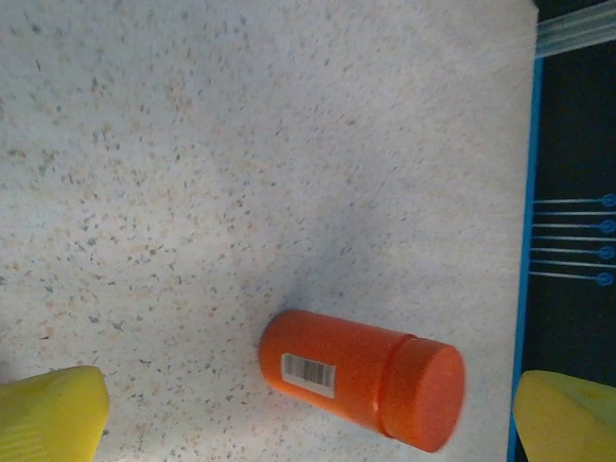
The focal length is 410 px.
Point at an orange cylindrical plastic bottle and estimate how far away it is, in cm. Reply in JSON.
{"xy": [393, 383], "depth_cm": 18.7}
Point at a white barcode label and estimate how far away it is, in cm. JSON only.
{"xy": [306, 373], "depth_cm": 22.3}
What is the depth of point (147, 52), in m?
0.200
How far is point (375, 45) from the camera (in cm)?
32.7
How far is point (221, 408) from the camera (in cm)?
23.6
